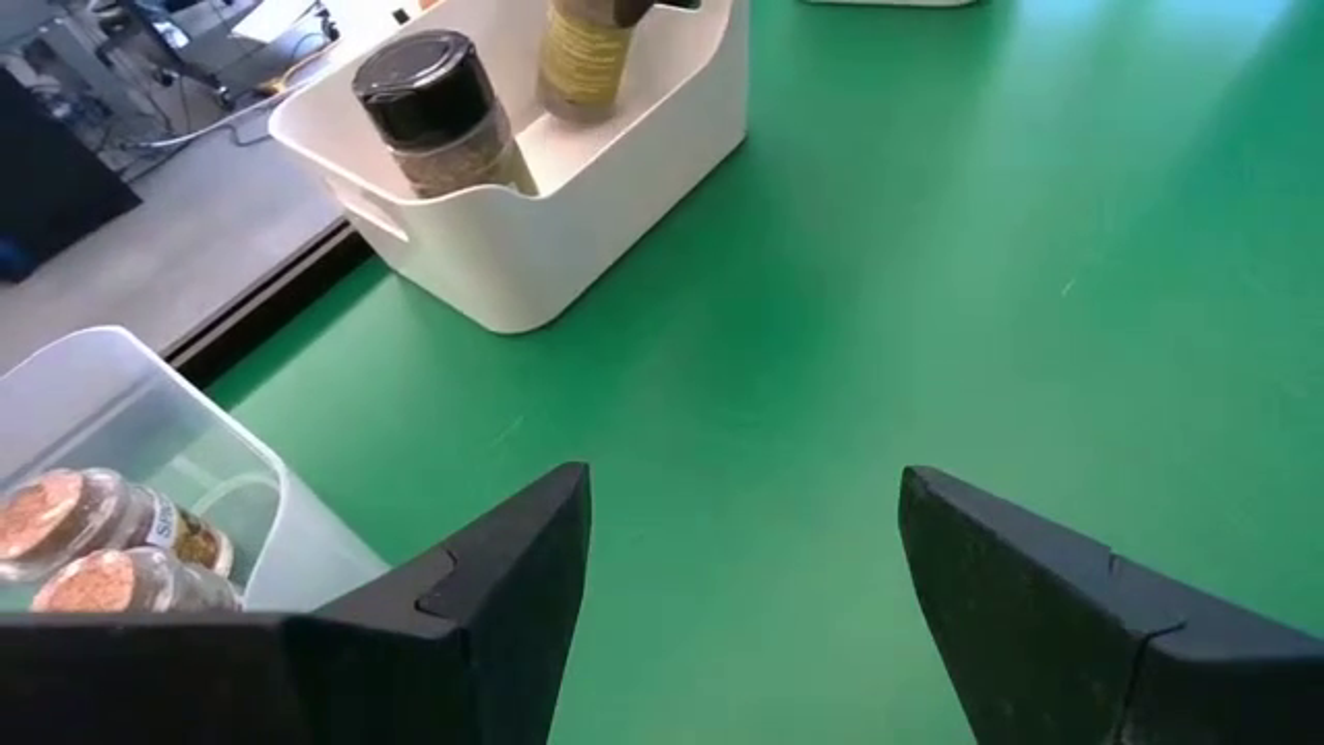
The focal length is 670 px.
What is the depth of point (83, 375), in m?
0.225
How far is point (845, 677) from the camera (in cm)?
18.9
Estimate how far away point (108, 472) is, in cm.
21.9
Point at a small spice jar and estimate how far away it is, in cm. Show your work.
Pixel: (425, 94)
Endpoints: (392, 150), (497, 101)
Apparent size = sqrt((497 - 392)^2 + (150 - 101)^2) = 116 px
Real size: about 4.2 cm
Depth = focal length * real size / apparent size = 670 * 4.2 / 116 = 24.3 cm
